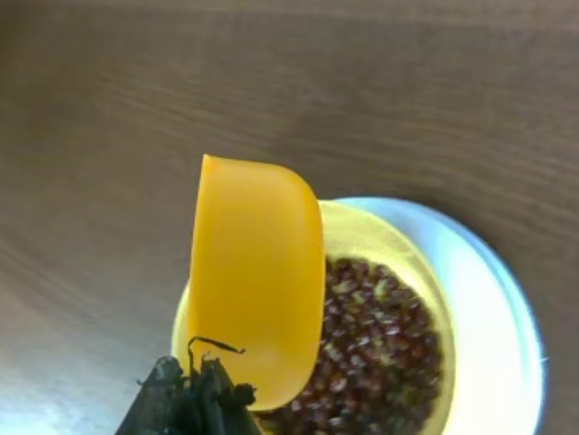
### Estimate the camera's range to the surface at (331, 391).
Roughly 235mm.

### the camera and the surface at (171, 103) less than 300mm apart? Reply YES or NO.
NO.

### Would you say the surface at (219, 422) is behind the surface at (417, 283), depth-wise, from the camera's view? Reply YES or NO.
NO.

### How much distance separates the camera from the surface at (244, 23)?
Roughly 390mm.

### How far off is the surface at (493, 213) from whoever took this picture?
Roughly 279mm.

